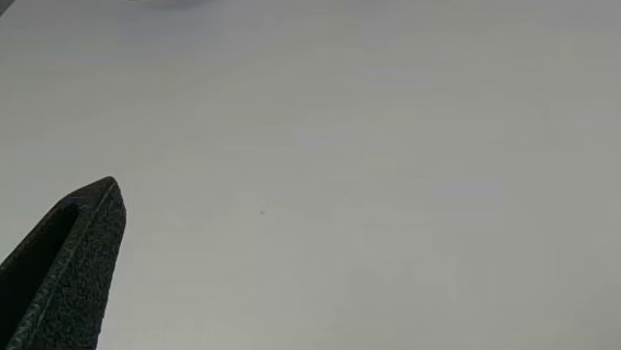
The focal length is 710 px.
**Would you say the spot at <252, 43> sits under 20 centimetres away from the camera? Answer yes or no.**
No.

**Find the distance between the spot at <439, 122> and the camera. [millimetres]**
367 millimetres.

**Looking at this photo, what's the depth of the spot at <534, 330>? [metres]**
0.26 metres.

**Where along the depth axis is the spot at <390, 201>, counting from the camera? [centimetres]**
32 centimetres.

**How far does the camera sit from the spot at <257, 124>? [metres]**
0.39 metres.

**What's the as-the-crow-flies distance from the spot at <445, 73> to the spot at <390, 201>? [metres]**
0.12 metres.

